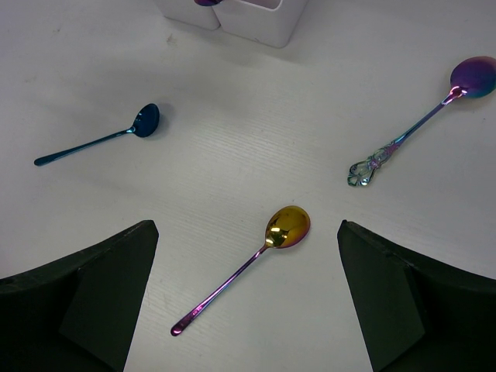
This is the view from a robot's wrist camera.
Prompt: Does the blue spoon located at <145, 124> lie within pixel columns 0 to width / 2?
Response: yes

Prompt: Which way, right or left in the camera view, would the ornate-handled iridescent spoon located at <473, 79> need to slide to close the horizontal gap with the blue spoon located at <145, 124>?
Response: left

Prompt: Were the ornate-handled iridescent spoon located at <473, 79> moved across to the gripper's other side, would it appear left of the gripper in the image?
Response: yes

